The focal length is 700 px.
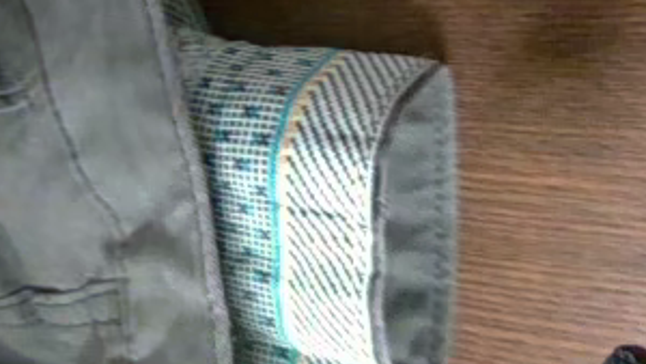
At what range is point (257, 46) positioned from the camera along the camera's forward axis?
0.148m

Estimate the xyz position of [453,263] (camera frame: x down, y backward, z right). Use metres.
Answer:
(0.018, -0.158, 0.028)

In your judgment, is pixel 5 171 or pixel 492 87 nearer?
pixel 492 87

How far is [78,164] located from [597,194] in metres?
0.108

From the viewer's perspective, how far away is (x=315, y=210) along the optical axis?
5.09 inches

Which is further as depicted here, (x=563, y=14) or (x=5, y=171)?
(x=5, y=171)

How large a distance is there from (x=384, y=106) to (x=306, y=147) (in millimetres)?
16

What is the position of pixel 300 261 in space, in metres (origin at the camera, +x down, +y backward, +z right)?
(0.015, -0.135, -0.005)

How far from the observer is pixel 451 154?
0.148 meters

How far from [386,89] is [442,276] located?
50mm

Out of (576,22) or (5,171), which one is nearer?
(576,22)

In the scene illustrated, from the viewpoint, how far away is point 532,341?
15.7 centimetres

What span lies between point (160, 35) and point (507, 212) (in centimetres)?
8.0

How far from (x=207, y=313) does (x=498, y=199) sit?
0.064 m

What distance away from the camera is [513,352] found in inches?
6.31

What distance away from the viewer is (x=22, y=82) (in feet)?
0.498

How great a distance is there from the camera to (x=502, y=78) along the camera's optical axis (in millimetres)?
141

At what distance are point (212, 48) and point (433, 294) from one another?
71mm

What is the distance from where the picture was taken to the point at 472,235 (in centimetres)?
15.5

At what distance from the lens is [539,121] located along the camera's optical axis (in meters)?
0.141

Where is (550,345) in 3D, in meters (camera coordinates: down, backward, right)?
(0.034, -0.156, 0.048)
